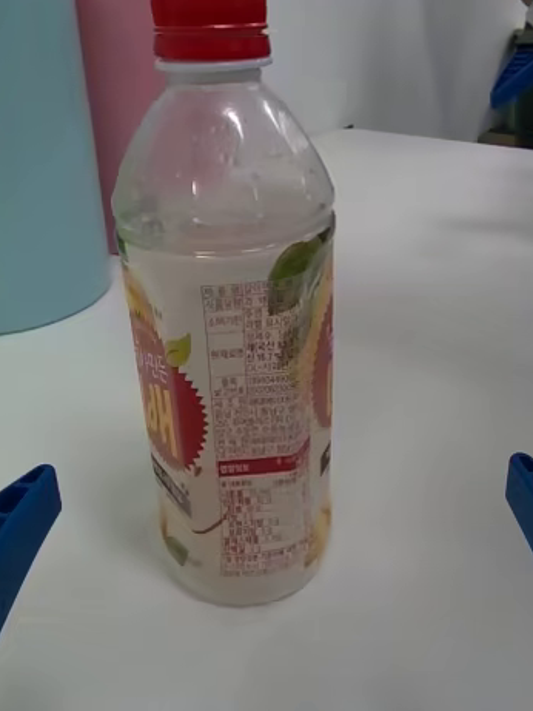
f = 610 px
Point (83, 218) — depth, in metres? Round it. 0.42
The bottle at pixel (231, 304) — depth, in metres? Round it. 0.17
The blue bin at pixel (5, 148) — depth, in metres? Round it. 0.36
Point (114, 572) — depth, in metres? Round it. 0.25
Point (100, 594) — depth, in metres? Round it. 0.24
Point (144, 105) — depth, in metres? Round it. 0.46
